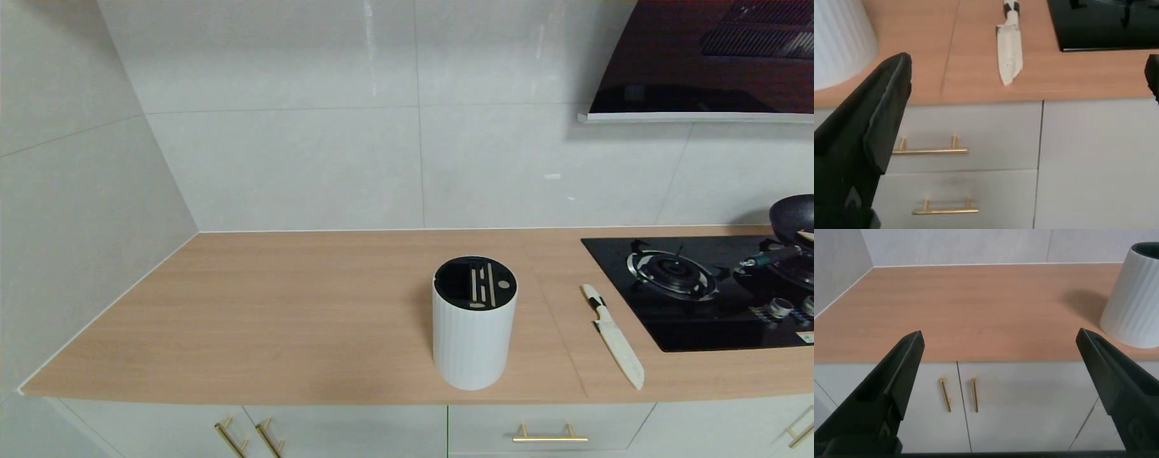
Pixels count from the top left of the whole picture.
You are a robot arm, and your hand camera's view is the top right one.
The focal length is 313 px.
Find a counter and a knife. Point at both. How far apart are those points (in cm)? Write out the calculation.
Counter: at (925, 19), depth ≈ 63.0 cm
Knife: at (1008, 49), depth ≈ 52.6 cm
Difference across the image ≈ 18.1 cm
Depth difference = 63.0 - 52.6 = 10.4 cm
Total distance = sqrt(difference across the image^2 + depth difference^2) = sqrt(18.1^2 + 10.4^2) = 20.9 cm
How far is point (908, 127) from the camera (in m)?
0.54
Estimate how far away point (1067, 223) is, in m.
0.91
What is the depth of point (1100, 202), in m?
0.80
